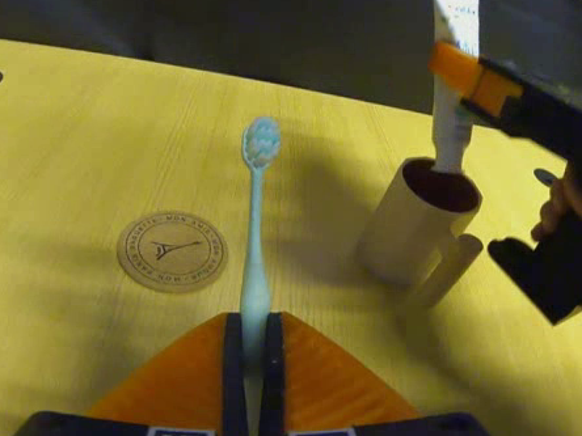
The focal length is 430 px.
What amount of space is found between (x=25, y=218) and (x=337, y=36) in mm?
434

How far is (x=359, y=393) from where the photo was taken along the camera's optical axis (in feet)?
0.344

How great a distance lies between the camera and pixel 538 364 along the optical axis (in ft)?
0.972

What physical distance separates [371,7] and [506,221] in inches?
13.31

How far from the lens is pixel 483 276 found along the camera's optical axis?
37.1cm

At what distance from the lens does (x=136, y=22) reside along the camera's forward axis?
0.453 metres

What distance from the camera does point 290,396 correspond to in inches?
4.11

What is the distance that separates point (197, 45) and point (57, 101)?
0.660 feet

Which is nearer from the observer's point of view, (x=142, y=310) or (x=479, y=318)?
(x=142, y=310)

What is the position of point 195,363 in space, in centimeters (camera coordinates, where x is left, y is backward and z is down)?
(2.7, -12.0, 5.2)

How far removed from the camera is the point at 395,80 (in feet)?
1.810

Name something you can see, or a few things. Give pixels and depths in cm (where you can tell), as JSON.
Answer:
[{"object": "toothpaste", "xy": [456, 20]}, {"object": "cup", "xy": [417, 223], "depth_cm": 30.3}, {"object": "coaster", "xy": [171, 250], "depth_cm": 32.1}, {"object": "toothbrush", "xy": [256, 232]}]

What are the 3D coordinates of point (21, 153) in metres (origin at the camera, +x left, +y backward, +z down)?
(0.261, -0.344, -0.060)

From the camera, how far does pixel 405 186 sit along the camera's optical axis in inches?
11.68

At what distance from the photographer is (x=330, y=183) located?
43.3 centimetres

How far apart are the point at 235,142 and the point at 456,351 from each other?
12.83 inches

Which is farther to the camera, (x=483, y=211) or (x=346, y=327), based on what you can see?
(x=483, y=211)

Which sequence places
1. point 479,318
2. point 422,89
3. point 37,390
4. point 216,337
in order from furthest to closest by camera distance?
point 422,89 → point 479,318 → point 37,390 → point 216,337
